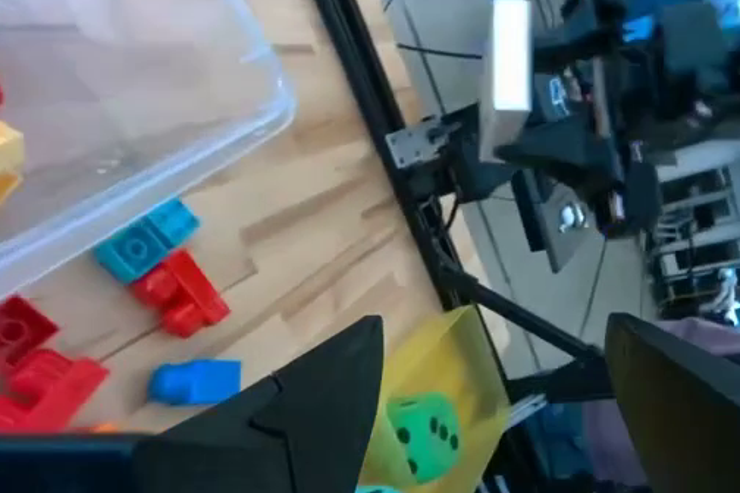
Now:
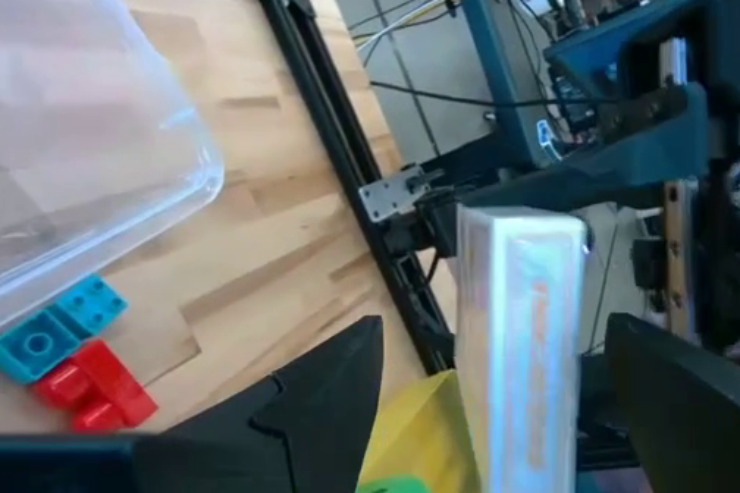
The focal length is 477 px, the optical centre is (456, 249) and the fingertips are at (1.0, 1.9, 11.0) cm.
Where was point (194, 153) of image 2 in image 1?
[270, 86]
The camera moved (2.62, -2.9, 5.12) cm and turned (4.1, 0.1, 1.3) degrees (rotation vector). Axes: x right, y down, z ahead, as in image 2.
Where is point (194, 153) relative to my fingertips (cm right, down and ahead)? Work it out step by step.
Same point in image 1: (270, 86)
Lens distortion: small
Without the rotation = (270, 86) rotated by (-4.1, -0.1, -1.3) degrees = (270, 127)
Shift in x = 270 - 194 = 76 px
Pixels from centre = 270 - 456 = -186 px
Depth = (focal length * move right - pixels from centre * move ahead) / shift = (477 * 2.62 - (-186) * 5.12) / 76 = (1249.74 - (-952.32)) / 76 = 2202.06 / 76 = 29.0 cm
Right of the camera ~ -16.1 cm
Down from the camera ~ -5.9 cm
From the fingertips = (right, down, depth) - fingertips = (-16.1, -5.9, 29.0) - (1.0, 1.9, 11.0) = (-17.1, -7.8, 18.0) cm
Between the fingers? no
